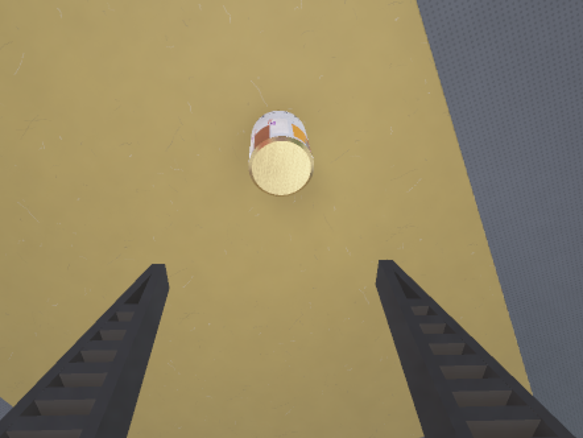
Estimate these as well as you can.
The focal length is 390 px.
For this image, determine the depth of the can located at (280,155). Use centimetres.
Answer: I'd say 42.6 cm.
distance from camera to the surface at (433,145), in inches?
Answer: I'd estimate 21.6 in.
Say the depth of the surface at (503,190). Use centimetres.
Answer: Close to 139.9 cm.
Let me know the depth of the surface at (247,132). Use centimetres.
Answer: Its depth is about 52.3 cm.
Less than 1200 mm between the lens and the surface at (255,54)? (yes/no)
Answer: Yes
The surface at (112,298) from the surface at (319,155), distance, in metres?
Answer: Looks like 0.426 m.
